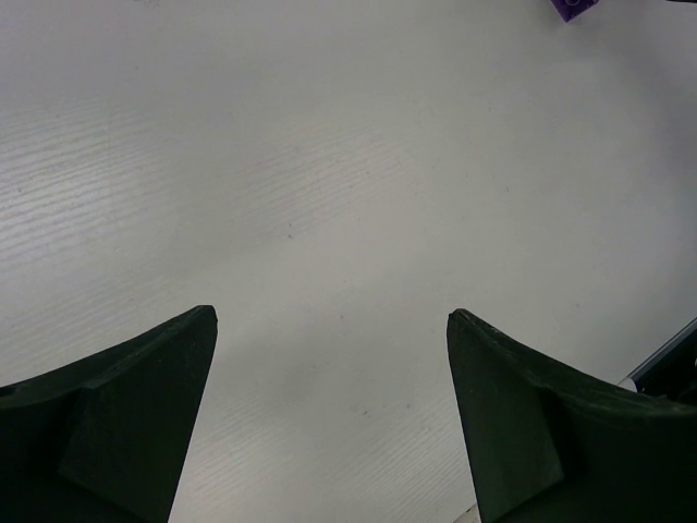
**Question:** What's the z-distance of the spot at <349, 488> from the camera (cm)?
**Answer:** 30.3 centimetres.

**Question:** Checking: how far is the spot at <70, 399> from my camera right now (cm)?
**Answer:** 7.3 centimetres.

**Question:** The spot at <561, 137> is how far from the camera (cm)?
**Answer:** 38.4 centimetres.

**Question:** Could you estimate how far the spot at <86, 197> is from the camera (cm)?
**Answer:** 24.5 centimetres.

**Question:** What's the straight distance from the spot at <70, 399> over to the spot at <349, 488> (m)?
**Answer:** 0.273 metres.

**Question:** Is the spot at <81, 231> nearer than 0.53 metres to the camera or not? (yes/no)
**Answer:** Yes.

